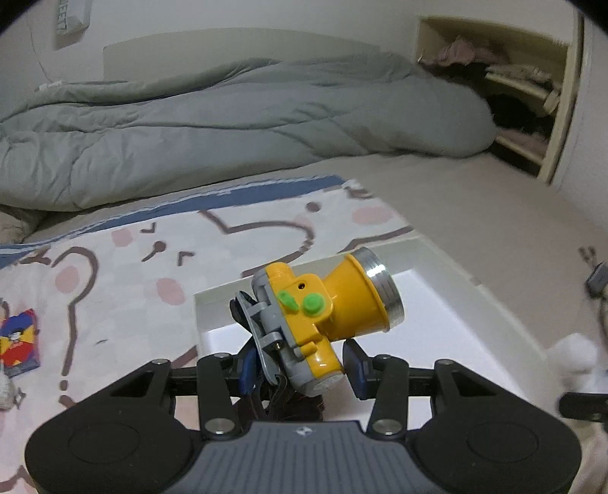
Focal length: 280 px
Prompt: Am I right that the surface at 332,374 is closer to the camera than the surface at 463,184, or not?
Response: Yes

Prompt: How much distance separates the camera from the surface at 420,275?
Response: Approx. 13.3 inches

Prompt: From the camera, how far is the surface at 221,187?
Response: Approx. 20.4 inches

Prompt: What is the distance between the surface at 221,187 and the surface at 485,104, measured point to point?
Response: Approx. 41.1 inches

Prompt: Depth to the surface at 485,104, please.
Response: Approx. 31.0 inches

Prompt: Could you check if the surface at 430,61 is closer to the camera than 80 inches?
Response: Yes

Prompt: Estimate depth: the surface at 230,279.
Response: Approx. 12.9 inches

